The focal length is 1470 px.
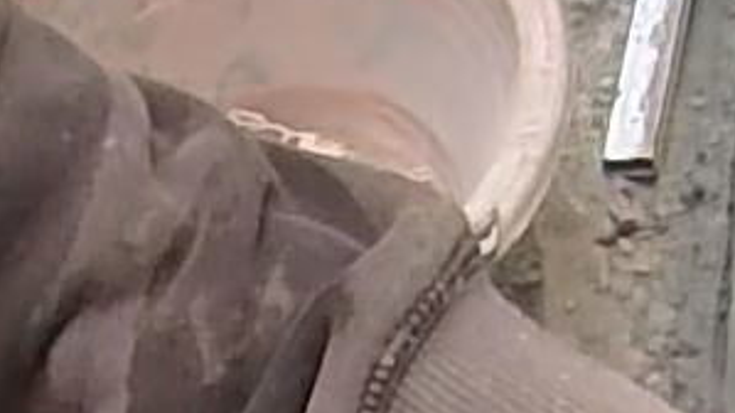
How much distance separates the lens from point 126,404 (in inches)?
9.79

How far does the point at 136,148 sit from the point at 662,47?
53.3 centimetres

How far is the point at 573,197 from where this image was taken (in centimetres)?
71.4

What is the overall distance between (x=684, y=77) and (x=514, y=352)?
0.529m

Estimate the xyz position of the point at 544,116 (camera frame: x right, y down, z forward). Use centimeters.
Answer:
(6.8, -3.5, 56.6)

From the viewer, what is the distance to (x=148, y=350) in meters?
0.248

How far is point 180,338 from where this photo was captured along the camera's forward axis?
0.247 m

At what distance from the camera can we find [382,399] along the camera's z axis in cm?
24.8

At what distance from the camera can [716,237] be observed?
68.9 centimetres

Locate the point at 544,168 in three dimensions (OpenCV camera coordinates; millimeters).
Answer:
(69, -15, 567)

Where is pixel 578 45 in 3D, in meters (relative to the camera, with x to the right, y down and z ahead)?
(0.115, -0.087, 0.795)

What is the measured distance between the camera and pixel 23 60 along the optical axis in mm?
266

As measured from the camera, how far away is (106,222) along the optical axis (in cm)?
25.5

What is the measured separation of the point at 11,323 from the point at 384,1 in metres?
0.452

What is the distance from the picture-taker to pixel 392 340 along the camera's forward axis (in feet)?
0.804
